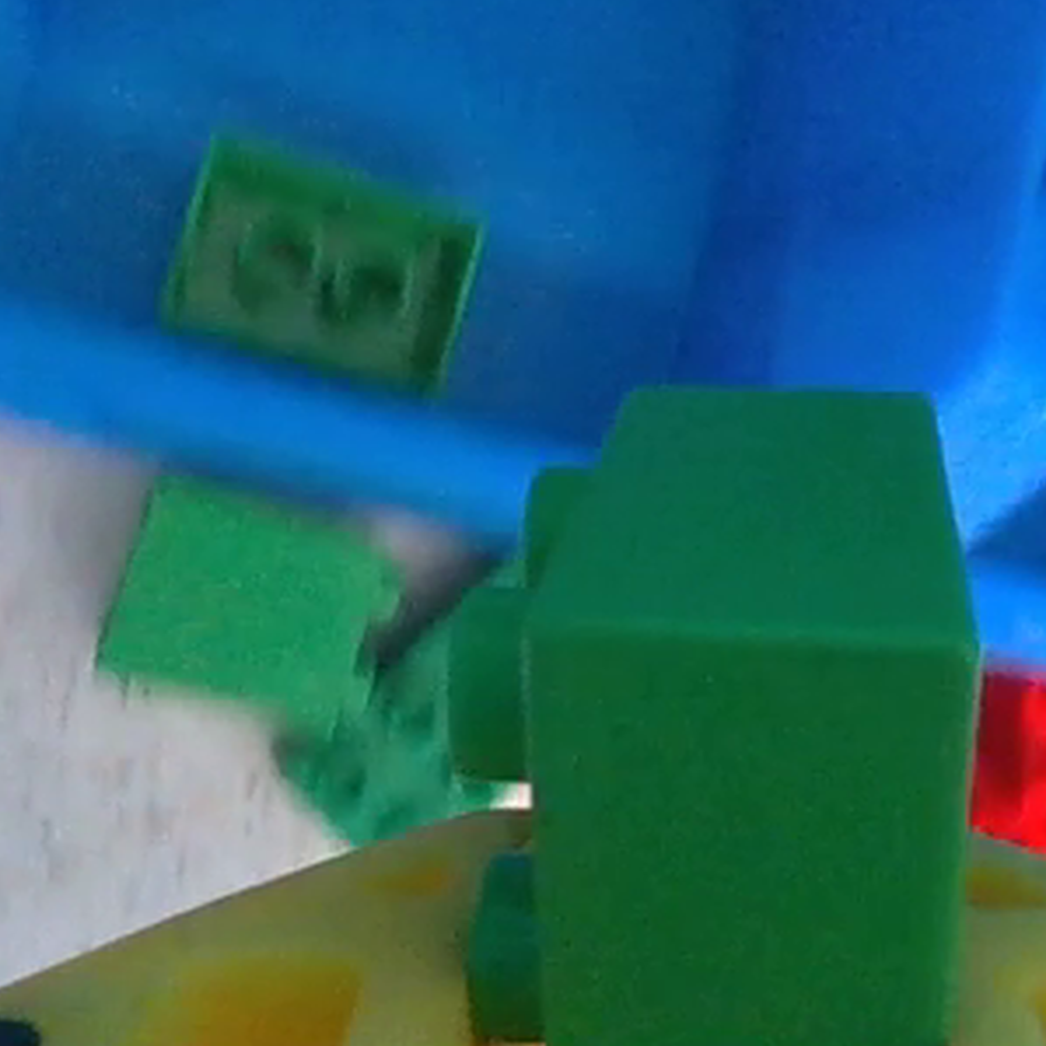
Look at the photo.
If the photo were rotated 90 degrees clockwise, which would be further right: the green brick at 246,599 or the green lego at 309,267? Answer in JSON. -> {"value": "the green lego"}
Which is safer from a crop that removes the top part of the photo, the green brick at 246,599 or the green lego at 309,267? Answer in JSON. -> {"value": "the green brick"}
In photo terms, if a rope tied to the green brick at 246,599 is pulled rightwards, does the green brick at 246,599 move toward the centre or away from the centre? Answer in JSON. -> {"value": "toward the centre"}
